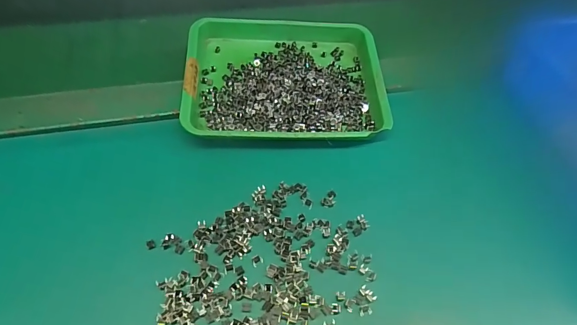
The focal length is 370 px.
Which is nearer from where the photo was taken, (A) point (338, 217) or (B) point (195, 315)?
(B) point (195, 315)

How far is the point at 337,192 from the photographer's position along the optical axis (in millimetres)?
351

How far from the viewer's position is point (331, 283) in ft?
0.976

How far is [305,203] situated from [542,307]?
0.677 ft

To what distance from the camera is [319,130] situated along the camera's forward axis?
0.375 meters

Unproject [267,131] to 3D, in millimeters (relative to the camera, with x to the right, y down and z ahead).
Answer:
(-21, -31, 370)

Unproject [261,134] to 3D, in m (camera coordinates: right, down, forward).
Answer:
(-0.027, -0.028, 0.368)

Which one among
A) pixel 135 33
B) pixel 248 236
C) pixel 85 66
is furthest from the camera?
pixel 135 33

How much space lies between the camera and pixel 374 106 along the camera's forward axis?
404 mm

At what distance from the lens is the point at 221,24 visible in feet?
1.441

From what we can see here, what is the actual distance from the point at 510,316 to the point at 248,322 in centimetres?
20.7

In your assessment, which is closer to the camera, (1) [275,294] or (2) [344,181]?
(1) [275,294]

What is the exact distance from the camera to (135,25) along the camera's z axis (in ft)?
1.657

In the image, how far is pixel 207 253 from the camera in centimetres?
30.5

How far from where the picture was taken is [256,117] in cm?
38.0

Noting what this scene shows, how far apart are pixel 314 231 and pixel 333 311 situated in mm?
68

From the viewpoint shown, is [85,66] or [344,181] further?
[85,66]

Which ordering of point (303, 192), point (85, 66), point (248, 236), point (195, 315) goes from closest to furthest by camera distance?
1. point (195, 315)
2. point (248, 236)
3. point (303, 192)
4. point (85, 66)

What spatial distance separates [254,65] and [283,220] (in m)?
0.192

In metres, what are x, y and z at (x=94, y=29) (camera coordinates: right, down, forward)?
(-0.254, -0.174, 0.484)

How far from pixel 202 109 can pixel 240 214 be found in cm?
13.2

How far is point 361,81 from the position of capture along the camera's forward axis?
432 millimetres

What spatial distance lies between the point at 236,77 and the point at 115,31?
20.4 centimetres
